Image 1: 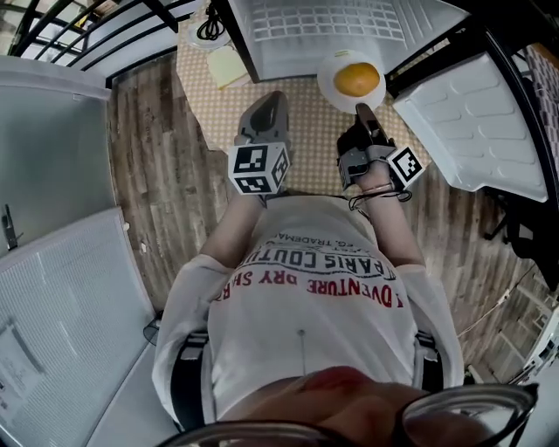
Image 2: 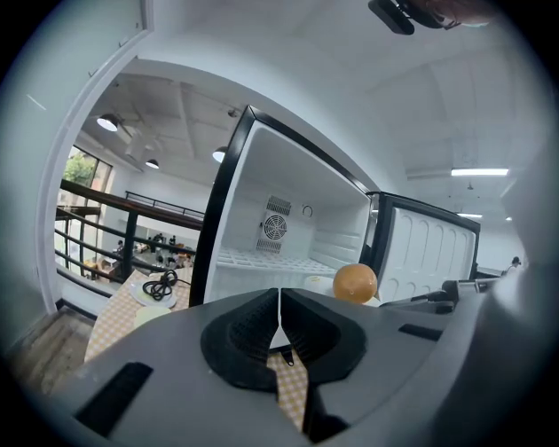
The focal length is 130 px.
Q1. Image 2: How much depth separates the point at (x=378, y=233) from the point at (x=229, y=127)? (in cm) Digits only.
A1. 247.9

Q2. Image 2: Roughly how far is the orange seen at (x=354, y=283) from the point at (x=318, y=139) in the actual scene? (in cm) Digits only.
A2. 163.3

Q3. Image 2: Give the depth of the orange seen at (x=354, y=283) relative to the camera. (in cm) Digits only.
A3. 18.4

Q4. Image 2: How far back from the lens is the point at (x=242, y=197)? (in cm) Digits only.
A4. 39.1

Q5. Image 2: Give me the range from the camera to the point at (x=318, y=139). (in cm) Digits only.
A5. 137.4

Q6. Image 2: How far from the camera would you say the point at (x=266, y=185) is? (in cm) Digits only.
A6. 42.1

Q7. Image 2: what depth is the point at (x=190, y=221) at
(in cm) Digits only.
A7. 81.6

